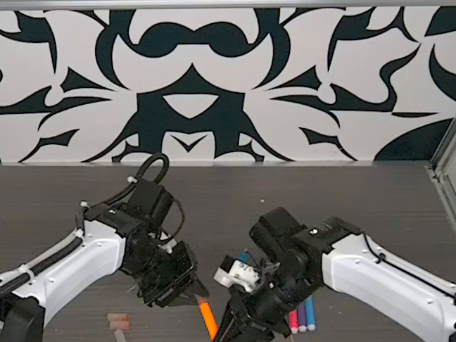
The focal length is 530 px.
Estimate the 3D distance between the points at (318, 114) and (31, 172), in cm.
67.1
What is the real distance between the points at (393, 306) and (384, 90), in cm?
70.7
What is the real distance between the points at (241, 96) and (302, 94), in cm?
13.1
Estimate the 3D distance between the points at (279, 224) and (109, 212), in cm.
23.4
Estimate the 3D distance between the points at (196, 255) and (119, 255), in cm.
20.1
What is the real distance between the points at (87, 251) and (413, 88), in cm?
85.4
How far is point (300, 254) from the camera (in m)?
0.653
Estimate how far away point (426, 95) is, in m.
1.138
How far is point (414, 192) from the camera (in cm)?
121.4
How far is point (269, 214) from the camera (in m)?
0.746
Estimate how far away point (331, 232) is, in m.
0.656
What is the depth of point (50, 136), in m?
1.218
